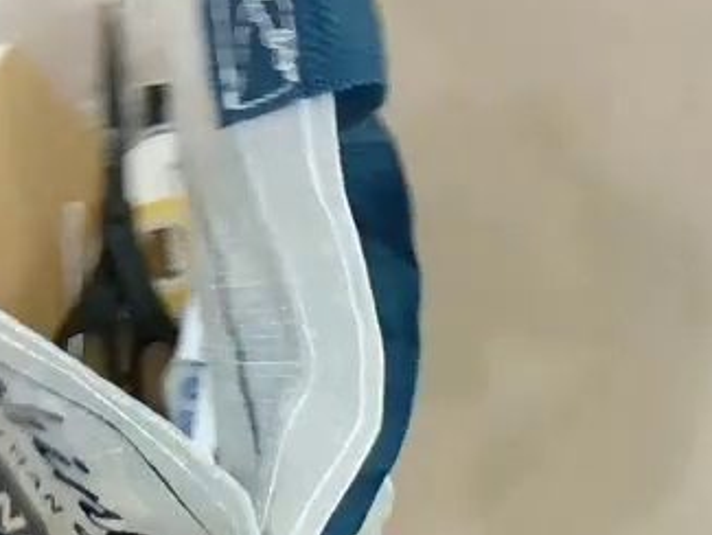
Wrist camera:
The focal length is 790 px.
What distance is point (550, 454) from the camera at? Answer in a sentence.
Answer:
The z-distance from the camera to point (550, 454) is 0.508 metres.
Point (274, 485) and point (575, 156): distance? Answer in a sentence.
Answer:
The real-world distance between point (274, 485) and point (575, 156) is approximately 0.445 metres.
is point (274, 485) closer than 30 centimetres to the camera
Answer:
Yes.
